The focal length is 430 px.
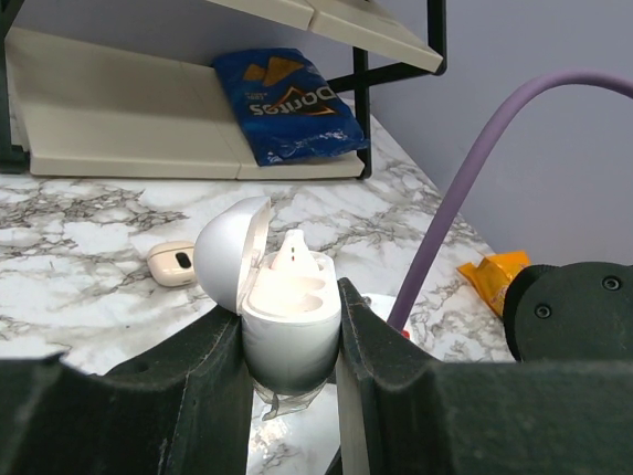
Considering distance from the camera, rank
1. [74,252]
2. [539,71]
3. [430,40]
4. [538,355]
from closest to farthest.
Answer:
[538,355] → [74,252] → [430,40] → [539,71]

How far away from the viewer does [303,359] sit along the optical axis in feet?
0.33

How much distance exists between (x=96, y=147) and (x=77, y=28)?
0.23m

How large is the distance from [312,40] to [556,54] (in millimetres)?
428

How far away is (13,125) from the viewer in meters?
0.43

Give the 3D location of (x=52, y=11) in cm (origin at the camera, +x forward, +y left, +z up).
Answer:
(53.5, 33.3, 28.5)

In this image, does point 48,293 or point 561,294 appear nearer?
point 561,294

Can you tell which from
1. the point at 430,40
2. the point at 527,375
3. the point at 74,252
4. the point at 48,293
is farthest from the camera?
the point at 430,40

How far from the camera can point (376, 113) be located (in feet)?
3.37

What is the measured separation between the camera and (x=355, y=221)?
2.109 ft

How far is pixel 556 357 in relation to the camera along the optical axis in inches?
6.38

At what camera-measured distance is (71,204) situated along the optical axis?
0.42 meters

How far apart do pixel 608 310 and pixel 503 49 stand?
774 millimetres

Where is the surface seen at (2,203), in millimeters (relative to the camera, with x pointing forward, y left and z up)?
(384, 282, 30)

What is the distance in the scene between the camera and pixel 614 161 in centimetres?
68.4

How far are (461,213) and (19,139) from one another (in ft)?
2.48

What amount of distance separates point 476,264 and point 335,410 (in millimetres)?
431

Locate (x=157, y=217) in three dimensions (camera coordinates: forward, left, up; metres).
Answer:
(0.463, 0.171, 0.022)

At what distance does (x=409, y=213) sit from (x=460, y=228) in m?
0.12

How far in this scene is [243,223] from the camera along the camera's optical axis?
0.10m

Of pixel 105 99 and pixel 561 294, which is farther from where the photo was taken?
pixel 105 99

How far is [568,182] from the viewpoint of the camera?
737mm
